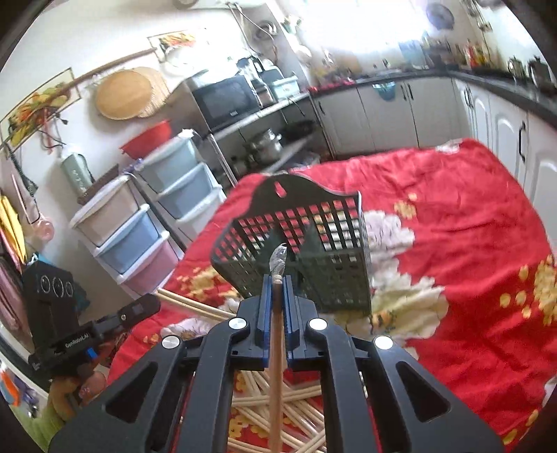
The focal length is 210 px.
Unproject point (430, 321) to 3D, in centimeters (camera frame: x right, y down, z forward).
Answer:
(16.5, 9.8, 16.9)

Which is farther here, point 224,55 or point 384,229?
point 224,55

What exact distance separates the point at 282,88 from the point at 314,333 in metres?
1.783

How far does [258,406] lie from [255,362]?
18.3cm

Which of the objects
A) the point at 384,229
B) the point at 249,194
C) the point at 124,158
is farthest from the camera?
the point at 124,158

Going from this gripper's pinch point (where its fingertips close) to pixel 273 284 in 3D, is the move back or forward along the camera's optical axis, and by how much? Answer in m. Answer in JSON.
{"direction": "back", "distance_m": 0.019}

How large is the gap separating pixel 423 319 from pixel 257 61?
5.390 feet

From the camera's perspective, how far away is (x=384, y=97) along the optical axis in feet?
4.170

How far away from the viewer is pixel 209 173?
1056 millimetres

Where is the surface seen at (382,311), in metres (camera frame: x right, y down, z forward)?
(0.120, 0.093, 0.210)

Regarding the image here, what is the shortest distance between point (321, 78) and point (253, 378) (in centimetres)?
244.8

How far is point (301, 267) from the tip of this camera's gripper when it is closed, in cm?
7.8

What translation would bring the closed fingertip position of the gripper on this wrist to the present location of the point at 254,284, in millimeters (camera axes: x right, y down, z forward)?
(-28, 30, 125)

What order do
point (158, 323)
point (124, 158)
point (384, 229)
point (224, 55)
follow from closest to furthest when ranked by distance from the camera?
point (384, 229)
point (158, 323)
point (124, 158)
point (224, 55)

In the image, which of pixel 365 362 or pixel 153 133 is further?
pixel 153 133

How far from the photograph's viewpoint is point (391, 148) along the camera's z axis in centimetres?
160.2

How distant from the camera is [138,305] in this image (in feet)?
0.526

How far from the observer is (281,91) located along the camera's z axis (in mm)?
1423

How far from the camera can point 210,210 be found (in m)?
1.049

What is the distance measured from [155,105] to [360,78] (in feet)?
5.730

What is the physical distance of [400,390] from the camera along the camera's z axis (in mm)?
42

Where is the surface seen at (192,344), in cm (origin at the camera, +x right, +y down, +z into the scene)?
(-3.4, 4.6, 7.2)

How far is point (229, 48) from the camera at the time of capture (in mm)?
1341

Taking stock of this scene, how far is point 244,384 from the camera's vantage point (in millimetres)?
206

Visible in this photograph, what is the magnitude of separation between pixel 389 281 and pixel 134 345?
0.475 m

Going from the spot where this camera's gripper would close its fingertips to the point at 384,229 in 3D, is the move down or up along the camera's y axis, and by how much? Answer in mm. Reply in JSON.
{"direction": "up", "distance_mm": 36}

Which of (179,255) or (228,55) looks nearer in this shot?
(179,255)
